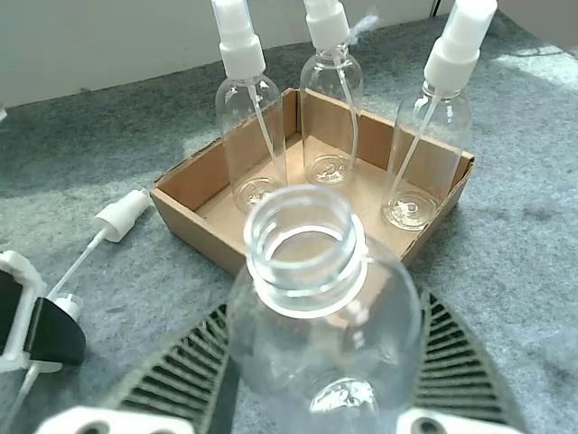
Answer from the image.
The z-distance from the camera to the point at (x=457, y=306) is 24.7 cm.
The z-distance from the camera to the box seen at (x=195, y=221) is 24.2 cm.
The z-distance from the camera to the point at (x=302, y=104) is 27.3 cm.
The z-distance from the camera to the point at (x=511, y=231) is 28.3 cm.
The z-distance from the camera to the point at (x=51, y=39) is 38.7 cm.
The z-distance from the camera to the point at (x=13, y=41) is 37.5 cm.
